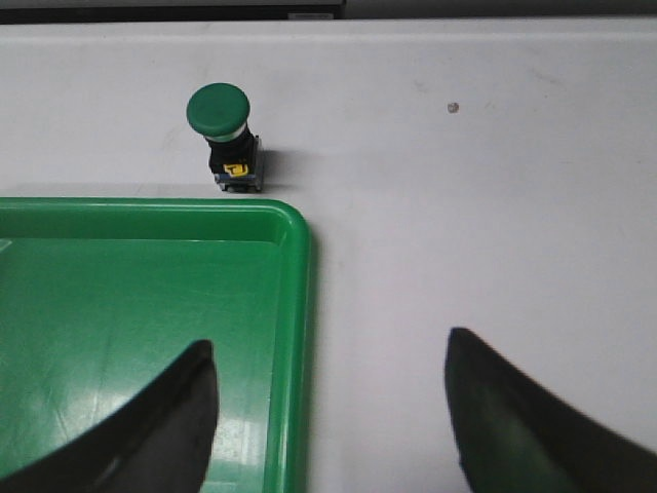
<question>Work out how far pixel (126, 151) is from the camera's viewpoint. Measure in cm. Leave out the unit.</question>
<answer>39.0</answer>
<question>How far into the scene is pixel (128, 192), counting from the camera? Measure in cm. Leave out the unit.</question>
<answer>37.2</answer>
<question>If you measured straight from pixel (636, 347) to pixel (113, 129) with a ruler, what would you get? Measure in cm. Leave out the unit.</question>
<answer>39.6</answer>
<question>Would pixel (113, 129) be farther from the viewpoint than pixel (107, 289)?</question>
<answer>yes</answer>
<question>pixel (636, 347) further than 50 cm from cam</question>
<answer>no</answer>
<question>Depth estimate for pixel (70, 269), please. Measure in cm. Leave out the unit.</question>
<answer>34.7</answer>
